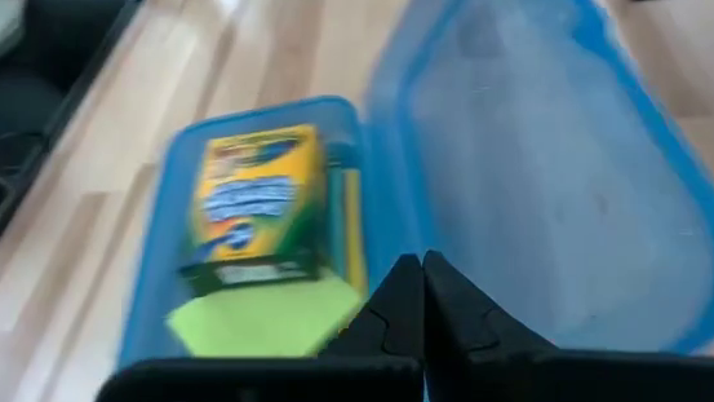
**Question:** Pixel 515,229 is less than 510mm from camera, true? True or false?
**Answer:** True

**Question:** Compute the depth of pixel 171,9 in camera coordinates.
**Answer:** 483mm

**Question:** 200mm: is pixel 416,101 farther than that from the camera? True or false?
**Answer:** True

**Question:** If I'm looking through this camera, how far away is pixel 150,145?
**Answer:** 360mm

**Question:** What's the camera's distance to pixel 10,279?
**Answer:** 307mm

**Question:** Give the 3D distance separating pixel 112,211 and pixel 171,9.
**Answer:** 276mm

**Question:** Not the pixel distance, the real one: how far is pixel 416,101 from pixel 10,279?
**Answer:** 324mm

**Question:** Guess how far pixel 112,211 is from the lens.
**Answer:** 326mm

